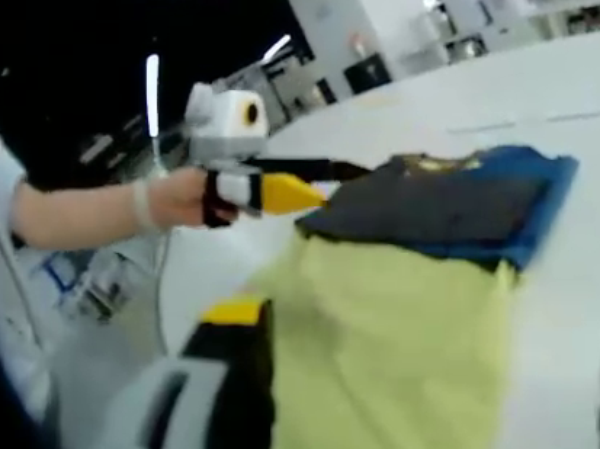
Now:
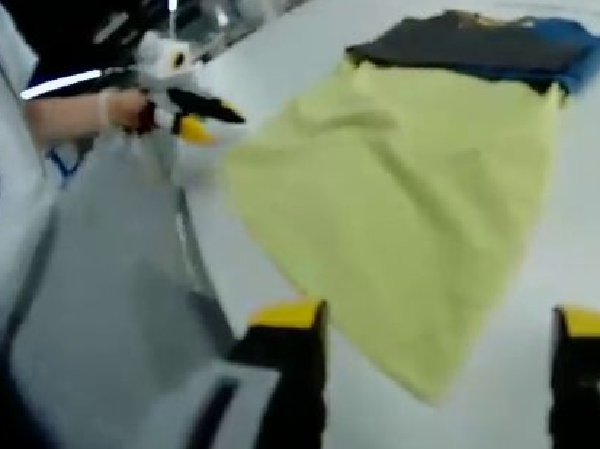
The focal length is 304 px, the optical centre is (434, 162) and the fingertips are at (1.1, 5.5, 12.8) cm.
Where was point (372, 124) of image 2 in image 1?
[321, 329]
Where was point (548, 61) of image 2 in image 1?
[496, 225]
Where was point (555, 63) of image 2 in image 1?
[505, 225]
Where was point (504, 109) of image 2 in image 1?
[453, 301]
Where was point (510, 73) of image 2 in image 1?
[456, 249]
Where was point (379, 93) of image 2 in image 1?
[329, 284]
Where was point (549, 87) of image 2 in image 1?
[498, 267]
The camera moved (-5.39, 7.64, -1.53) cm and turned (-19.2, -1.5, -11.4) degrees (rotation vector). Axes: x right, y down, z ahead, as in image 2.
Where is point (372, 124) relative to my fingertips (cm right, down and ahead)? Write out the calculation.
Match in image 1: (321, 329)
Lens distortion: too large to triangulate
Depth ≈ 27.5 cm
Right of the camera ≈ -5.8 cm
Down from the camera ≈ -3.6 cm
Offset = (right, down, depth) - fingertips = (-5.8, -3.6, 27.5) - (1.1, 5.5, 12.8) = (-6.9, -9.1, 14.7) cm
Between the fingers? no
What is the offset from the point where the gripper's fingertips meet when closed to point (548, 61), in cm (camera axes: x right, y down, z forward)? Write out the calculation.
Match in image 1: (496, 225)
Lens distortion: too large to triangulate
Depth ≈ 28.0 cm
Right of the camera ≈ 11.4 cm
Down from the camera ≈ -10.2 cm
Offset = (right, down, depth) - fingertips = (11.4, -10.2, 28.0) - (1.1, 5.5, 12.8) = (10.3, -15.7, 15.2) cm
Between the fingers? no
